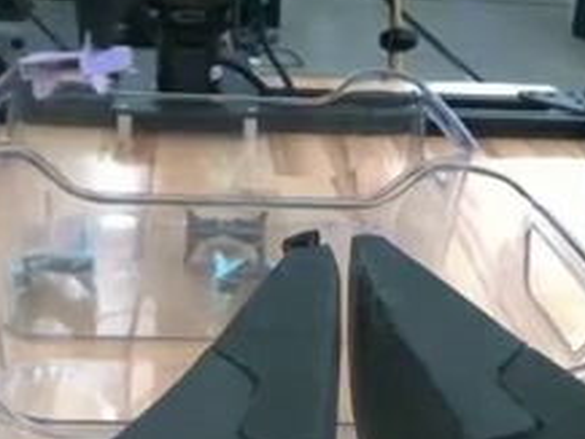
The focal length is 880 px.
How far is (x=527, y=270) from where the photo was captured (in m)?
0.375

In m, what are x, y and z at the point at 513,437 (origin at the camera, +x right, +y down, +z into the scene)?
(0.015, 0.015, 0.062)

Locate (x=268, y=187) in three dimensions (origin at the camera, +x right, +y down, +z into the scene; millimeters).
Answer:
(-18, -25, 648)

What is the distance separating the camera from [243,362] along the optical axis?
72 millimetres

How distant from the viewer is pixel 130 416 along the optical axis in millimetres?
400

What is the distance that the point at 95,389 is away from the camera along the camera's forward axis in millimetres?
417

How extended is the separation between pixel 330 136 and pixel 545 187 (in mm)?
185

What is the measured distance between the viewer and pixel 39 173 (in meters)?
0.427

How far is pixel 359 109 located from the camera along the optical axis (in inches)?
29.65

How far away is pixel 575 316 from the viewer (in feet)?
1.168

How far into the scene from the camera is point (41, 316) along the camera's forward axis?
468 millimetres

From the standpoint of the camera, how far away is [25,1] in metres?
1.135

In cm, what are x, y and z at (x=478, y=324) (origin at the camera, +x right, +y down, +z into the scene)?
(1.7, 0.9, 8.1)
